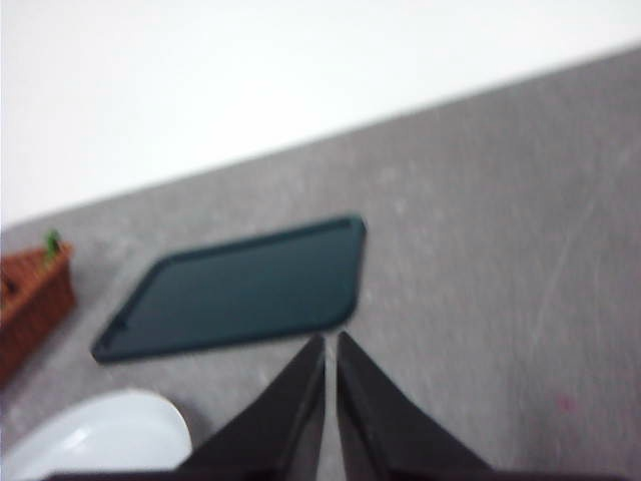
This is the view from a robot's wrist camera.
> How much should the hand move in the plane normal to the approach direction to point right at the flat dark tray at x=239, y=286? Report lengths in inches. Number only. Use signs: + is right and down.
[-3.5, 5.4]
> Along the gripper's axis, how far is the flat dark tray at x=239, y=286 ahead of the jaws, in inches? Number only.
11.9
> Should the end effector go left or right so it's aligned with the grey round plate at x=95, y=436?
left
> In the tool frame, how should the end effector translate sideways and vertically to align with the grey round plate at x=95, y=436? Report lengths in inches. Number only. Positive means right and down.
[-7.0, 7.6]
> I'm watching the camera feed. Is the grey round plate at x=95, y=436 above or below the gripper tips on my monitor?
below
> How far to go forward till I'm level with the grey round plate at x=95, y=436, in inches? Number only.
6.4
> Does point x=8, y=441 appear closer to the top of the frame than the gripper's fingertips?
no
